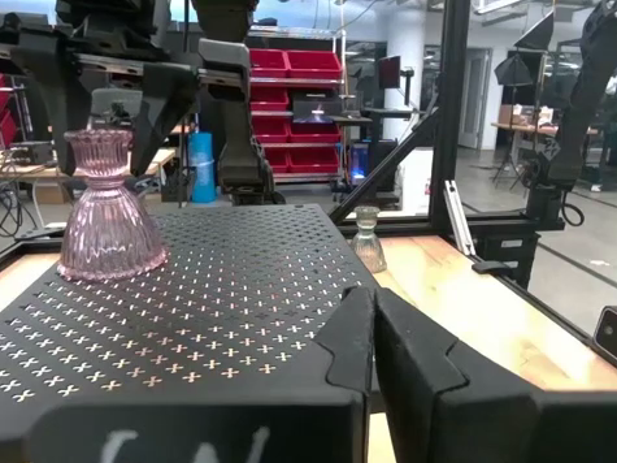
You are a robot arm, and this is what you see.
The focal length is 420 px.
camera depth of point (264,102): 4.42 m
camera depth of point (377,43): 4.50 m
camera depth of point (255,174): 0.70 m
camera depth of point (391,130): 3.72 m
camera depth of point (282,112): 4.41 m
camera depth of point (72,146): 0.27 m
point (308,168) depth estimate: 4.83 m
